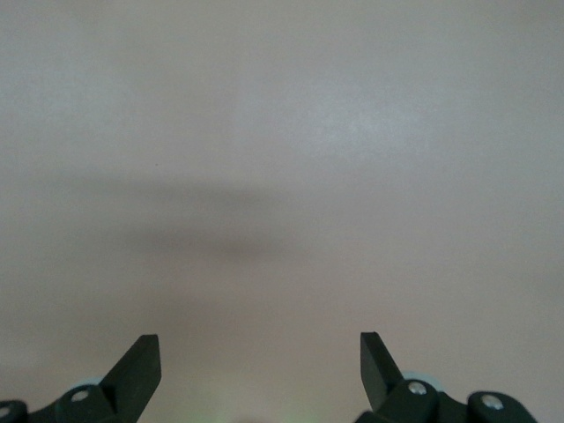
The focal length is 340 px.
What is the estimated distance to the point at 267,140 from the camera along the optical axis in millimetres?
581

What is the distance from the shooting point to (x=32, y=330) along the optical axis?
2.153ft

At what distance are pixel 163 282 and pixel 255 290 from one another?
0.562 feet

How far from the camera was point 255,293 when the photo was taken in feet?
2.071

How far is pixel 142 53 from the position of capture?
0.561 m

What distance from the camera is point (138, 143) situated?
58.8cm

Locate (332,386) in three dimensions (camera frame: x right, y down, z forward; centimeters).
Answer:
(9.4, 33.8, 66.1)

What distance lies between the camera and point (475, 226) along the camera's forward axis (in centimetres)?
59.5

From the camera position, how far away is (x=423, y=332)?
0.634 metres

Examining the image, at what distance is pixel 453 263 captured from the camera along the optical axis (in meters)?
0.609

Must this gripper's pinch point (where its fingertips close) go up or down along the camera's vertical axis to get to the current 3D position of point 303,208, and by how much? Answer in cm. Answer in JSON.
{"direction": "up", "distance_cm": 6.8}

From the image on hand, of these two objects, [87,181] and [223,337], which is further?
[223,337]

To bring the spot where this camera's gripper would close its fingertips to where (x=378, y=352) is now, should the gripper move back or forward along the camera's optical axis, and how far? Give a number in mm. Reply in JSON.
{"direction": "back", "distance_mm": 37}

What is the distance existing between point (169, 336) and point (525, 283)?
667 mm

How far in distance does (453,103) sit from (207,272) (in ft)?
1.692

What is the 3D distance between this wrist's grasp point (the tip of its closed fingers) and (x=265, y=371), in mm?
555

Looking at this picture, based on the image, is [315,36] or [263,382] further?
[263,382]

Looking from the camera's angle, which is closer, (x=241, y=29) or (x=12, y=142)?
(x=241, y=29)

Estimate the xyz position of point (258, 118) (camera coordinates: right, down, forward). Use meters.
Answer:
(-0.043, -0.159, 0.575)

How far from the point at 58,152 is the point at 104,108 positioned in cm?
11.6

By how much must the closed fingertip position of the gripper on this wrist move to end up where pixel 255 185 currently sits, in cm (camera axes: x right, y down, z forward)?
(-4.0, -10.7, 43.2)

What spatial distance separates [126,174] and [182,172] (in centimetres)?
10.1

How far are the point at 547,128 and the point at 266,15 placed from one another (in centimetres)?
49.9

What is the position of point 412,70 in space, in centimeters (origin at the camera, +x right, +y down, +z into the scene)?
(21.0, -23.2, 55.4)

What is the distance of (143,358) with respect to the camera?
5.20 inches
